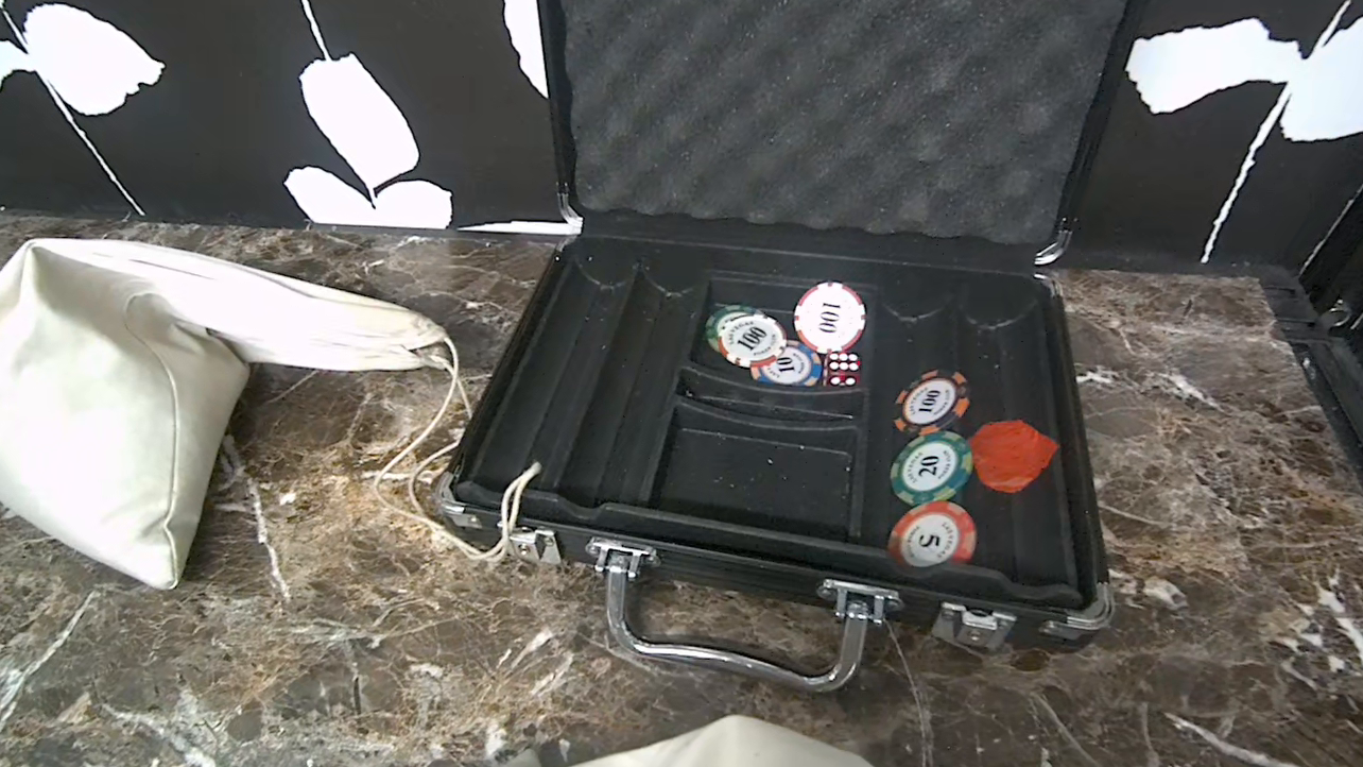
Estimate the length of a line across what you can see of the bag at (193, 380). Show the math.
Actual span ≈ 14.8 cm
Opposite edges: (143, 580), (224, 261)
Apparent span = √((224 - 143)² + (580 - 261)²) = 329 px
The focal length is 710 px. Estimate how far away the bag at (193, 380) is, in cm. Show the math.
Depth = focal length × actual span / apparent span = 710 × 14.8 / 329 = 31.9 cm
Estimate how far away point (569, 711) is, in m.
0.311
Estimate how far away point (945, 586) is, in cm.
29.6
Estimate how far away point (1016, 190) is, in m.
0.394
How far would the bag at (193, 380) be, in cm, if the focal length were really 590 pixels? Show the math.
Depth = focal length × actual span / apparent span = 590 × 14.8 / 329 = 26.5 cm
